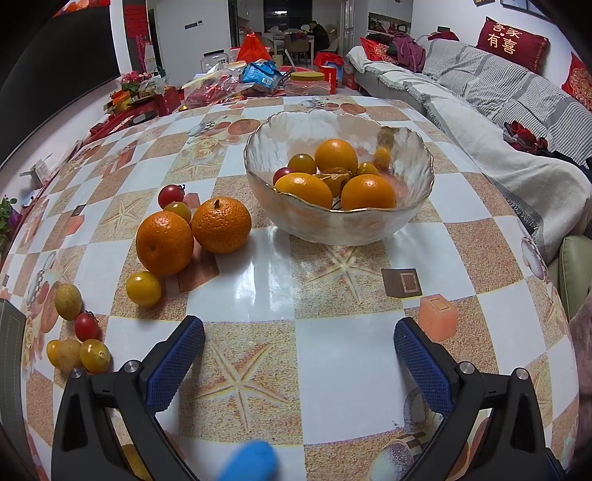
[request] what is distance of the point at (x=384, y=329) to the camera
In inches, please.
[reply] The estimated depth of the point at (x=384, y=329) from the camera is 4.4 in.
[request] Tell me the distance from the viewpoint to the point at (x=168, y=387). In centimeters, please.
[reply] The point at (x=168, y=387) is at a depth of 6.5 cm.
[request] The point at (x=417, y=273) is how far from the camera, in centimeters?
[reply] From the viewpoint of this photo, the point at (x=417, y=273) is 13.2 cm away.
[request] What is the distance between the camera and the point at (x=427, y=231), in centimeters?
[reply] The range from the camera to the point at (x=427, y=231) is 15.2 cm.
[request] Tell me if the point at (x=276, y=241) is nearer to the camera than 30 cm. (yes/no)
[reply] Yes.
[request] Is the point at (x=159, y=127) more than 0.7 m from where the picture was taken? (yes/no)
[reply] No.
